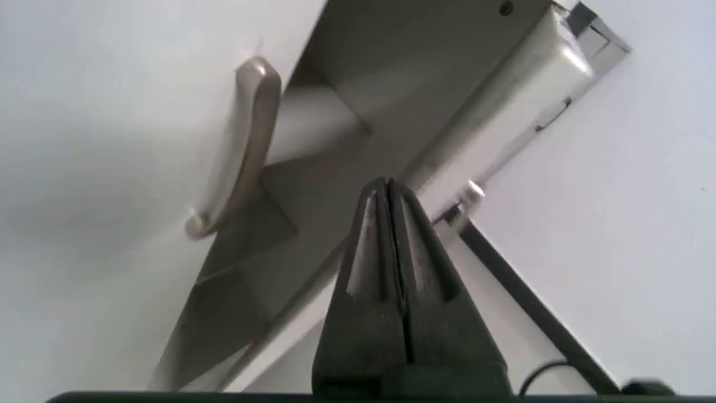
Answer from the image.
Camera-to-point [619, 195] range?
0.707 meters.
